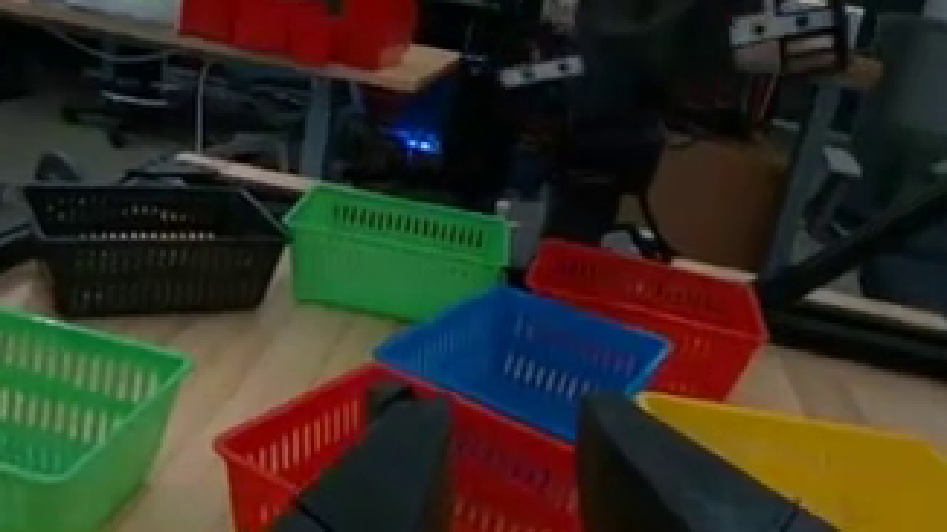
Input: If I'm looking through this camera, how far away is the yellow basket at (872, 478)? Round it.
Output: 19 inches
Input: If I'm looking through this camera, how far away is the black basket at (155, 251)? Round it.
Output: 23 inches
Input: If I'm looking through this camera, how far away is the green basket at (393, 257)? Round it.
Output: 26 inches
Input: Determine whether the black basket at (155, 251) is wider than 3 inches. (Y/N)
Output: Y
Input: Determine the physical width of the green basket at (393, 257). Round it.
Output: 6 inches
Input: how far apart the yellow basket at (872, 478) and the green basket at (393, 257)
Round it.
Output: 13 inches
